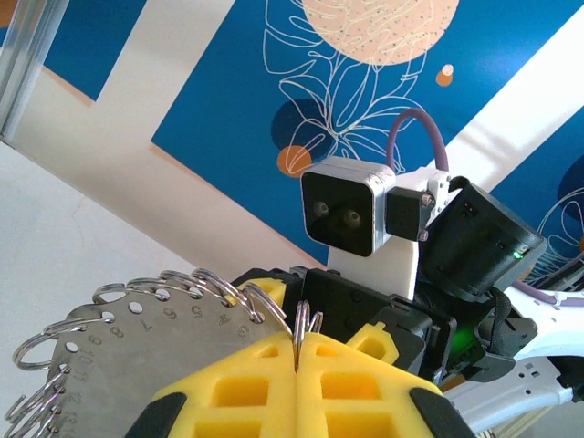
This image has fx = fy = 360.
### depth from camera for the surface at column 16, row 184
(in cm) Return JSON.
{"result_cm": 54.6}

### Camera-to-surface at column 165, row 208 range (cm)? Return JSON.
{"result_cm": 70.0}

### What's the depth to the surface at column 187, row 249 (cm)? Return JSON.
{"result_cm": 73.5}

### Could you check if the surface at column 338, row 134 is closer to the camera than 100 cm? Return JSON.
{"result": true}

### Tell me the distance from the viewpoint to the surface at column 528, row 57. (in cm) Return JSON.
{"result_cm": 56.0}

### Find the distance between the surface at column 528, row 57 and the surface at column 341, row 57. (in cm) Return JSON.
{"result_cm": 29.4}

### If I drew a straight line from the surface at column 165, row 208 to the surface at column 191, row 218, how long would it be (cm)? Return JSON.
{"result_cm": 5.3}

